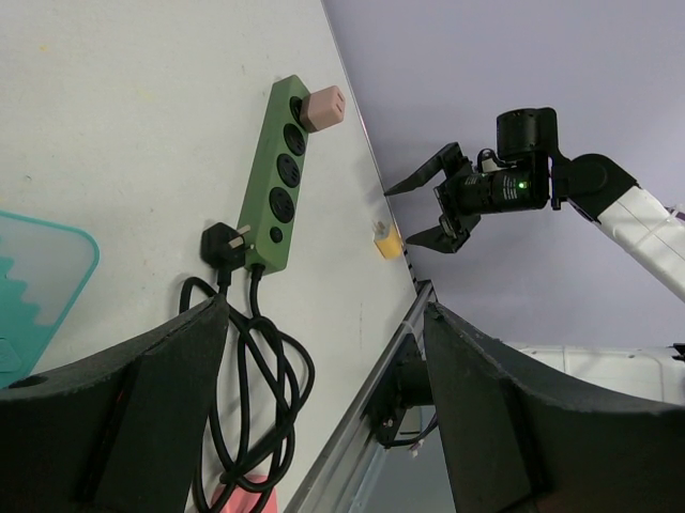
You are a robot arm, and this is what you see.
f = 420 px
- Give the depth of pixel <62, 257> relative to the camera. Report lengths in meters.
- around 0.206 m
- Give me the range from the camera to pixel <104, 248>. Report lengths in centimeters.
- around 27.5 cm
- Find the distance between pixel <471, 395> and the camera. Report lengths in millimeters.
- around 93 mm
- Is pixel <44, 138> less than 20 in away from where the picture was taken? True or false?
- true
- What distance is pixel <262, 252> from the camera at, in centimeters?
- around 37.4 cm
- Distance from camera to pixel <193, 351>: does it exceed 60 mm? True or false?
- true
